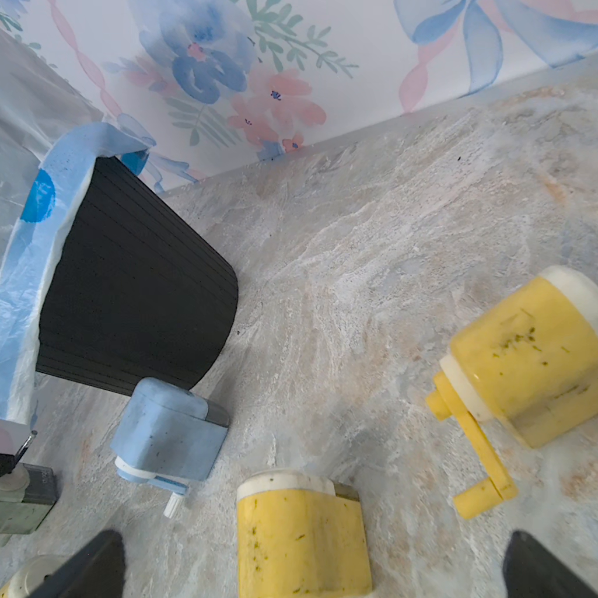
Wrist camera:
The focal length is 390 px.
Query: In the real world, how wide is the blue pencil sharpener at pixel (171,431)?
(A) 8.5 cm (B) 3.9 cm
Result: (A)
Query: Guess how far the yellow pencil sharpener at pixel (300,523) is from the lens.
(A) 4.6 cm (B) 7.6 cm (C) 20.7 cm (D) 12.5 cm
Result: (C)
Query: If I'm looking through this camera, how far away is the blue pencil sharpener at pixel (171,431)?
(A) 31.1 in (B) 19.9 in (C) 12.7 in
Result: (C)
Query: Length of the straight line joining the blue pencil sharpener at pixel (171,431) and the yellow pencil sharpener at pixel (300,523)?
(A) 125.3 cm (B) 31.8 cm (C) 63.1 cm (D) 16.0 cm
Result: (D)
